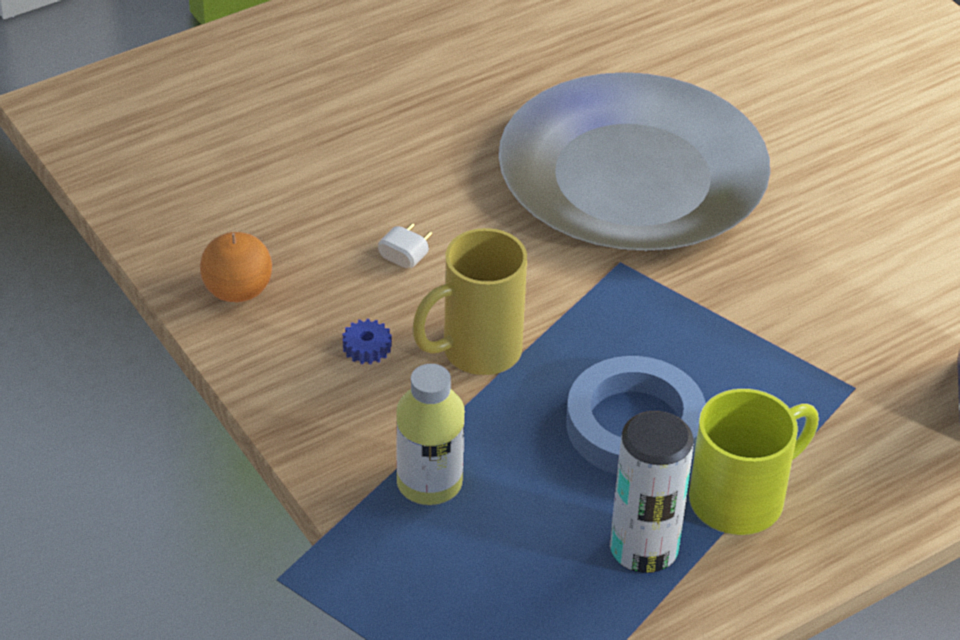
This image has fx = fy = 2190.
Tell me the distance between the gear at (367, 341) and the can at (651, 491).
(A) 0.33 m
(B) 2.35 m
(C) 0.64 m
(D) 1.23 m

(A)

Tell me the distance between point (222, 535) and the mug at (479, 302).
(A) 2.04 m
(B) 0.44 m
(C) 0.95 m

(C)

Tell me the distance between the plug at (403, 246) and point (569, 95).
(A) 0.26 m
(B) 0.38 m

(A)

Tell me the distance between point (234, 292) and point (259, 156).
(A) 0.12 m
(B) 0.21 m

(B)

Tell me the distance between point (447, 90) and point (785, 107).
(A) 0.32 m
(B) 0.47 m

(A)

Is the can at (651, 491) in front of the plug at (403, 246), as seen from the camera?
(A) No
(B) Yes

(B)

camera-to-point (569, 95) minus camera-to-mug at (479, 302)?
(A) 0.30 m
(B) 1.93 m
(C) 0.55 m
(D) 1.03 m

(A)

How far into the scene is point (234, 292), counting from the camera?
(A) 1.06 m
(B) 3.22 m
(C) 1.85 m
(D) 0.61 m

(C)

